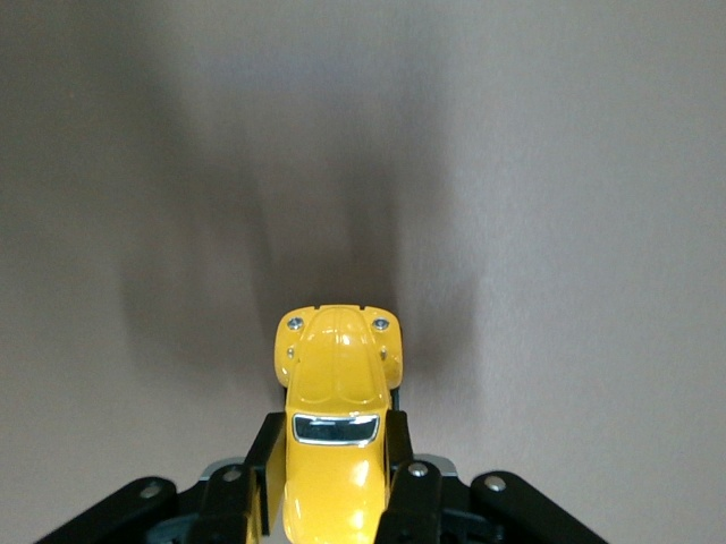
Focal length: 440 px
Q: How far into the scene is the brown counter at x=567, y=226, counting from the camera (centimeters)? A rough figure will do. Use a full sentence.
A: Relative to the camera, the brown counter at x=567, y=226 sits at a depth of 16 cm.
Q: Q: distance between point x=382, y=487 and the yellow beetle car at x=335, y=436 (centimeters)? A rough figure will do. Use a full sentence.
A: Between point x=382, y=487 and the yellow beetle car at x=335, y=436, the distance is 2 cm.
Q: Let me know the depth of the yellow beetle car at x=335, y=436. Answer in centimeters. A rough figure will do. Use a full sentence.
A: The yellow beetle car at x=335, y=436 appears at a camera distance of 13 cm.
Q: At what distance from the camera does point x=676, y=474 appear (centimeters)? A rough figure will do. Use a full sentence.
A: The depth of point x=676, y=474 is 17 cm.
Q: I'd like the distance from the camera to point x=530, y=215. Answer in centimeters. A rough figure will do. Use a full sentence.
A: Point x=530, y=215 appears at a camera distance of 16 cm.
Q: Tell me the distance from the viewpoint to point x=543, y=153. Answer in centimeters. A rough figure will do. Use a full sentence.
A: Point x=543, y=153 is at a depth of 16 cm.
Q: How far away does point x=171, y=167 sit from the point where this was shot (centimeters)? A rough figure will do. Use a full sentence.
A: Looking through the camera, point x=171, y=167 is about 16 cm away.
